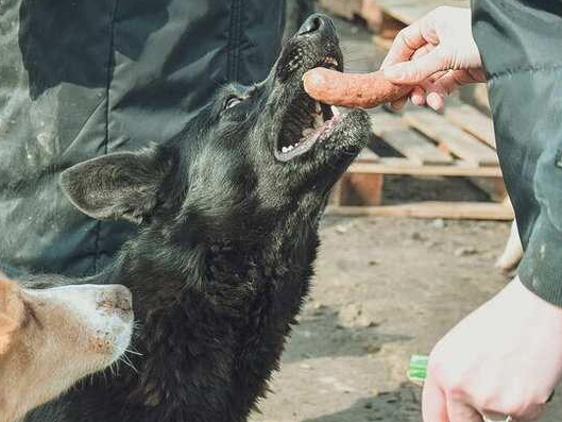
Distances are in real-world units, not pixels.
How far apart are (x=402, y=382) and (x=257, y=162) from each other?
91.5 inches

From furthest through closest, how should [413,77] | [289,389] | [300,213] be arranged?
[289,389] → [300,213] → [413,77]

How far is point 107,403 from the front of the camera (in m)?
2.68

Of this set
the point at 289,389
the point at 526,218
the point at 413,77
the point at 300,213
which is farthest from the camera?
the point at 289,389

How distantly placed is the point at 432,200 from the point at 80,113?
458cm

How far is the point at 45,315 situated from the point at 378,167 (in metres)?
4.48

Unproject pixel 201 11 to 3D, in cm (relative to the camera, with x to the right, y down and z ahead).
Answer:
(-20, -51, 313)

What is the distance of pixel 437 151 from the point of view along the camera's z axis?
23.0 ft

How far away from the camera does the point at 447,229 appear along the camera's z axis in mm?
6926

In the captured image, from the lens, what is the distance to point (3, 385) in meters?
2.25

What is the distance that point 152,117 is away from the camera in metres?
3.19

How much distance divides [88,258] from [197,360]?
68 cm

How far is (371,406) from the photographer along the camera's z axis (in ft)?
15.6

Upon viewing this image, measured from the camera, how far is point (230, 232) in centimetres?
284

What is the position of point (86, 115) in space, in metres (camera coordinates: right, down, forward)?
(-0.50, -0.25, 3.14)

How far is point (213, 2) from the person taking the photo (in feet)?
10.3

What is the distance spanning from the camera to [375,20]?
998 centimetres

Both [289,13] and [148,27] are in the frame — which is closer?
[148,27]

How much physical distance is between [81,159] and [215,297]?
61cm

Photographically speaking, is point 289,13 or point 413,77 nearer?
point 413,77

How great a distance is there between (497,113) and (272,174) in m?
1.17

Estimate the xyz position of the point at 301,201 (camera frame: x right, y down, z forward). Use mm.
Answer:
(46, -22, 2861)

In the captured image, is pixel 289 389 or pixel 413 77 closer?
pixel 413 77
